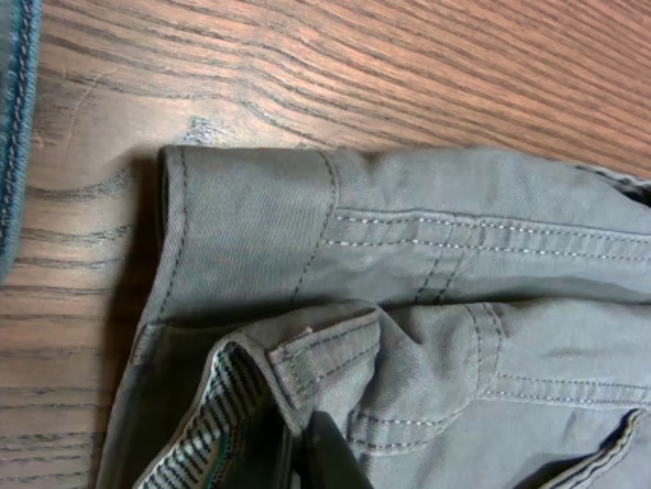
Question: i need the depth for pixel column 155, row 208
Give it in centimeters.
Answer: 12.1 cm.

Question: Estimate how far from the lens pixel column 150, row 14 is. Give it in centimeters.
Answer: 11.7 cm.

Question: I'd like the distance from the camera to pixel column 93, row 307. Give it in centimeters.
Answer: 11.6 cm.

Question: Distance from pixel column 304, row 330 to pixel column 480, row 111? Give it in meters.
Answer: 0.104 m.

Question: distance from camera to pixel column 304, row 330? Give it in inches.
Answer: 4.3 in.

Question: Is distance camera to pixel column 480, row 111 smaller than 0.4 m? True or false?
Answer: True.

